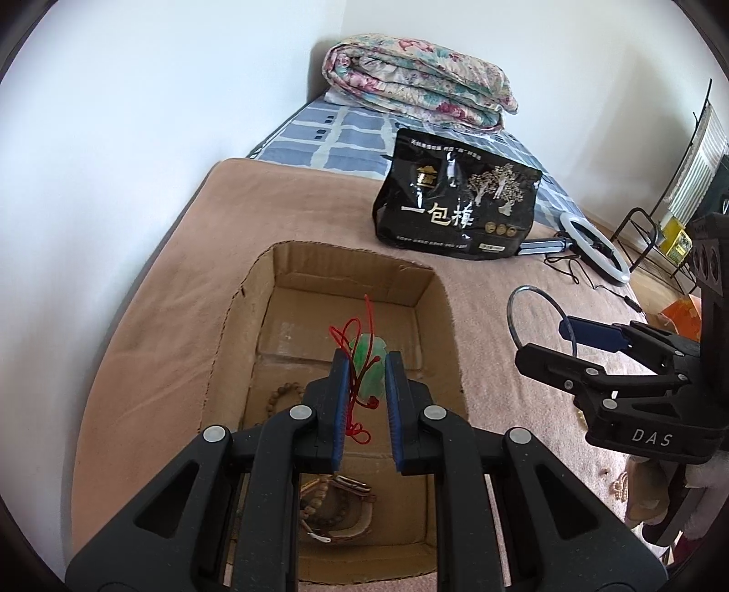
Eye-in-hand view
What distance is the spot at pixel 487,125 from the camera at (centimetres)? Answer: The camera is 89.7cm from the spot at pixel 487,125.
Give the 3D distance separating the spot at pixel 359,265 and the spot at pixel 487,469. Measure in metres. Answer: 0.224m
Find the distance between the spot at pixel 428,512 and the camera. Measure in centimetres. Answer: 16.8cm from the camera.
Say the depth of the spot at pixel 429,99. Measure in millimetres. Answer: About 839mm.
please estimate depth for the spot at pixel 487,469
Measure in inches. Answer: Somewhere near 2.4in.
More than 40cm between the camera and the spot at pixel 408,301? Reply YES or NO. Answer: NO
